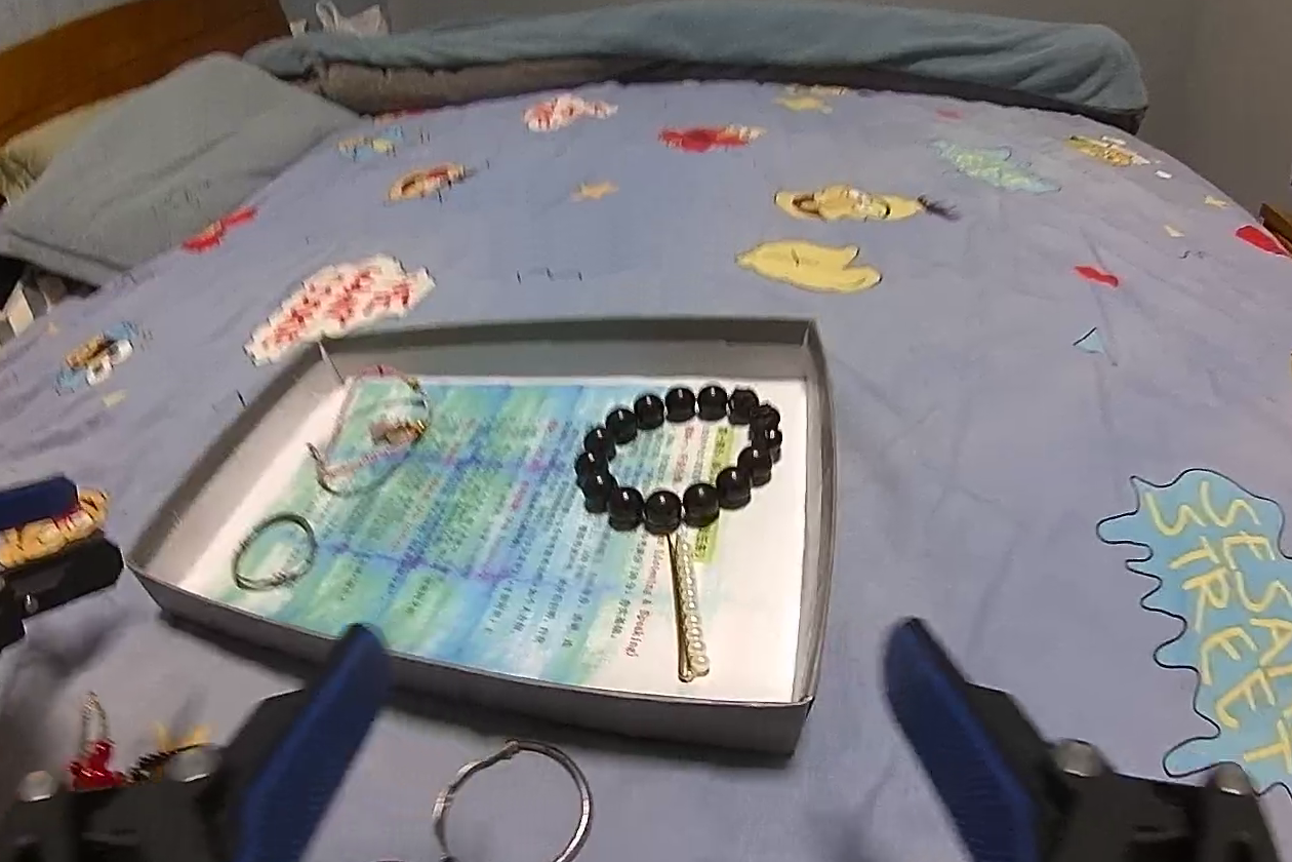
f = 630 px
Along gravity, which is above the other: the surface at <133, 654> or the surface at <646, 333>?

The surface at <646, 333>

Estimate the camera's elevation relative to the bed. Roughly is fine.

18 centimetres

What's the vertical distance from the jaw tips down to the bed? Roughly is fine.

7 centimetres

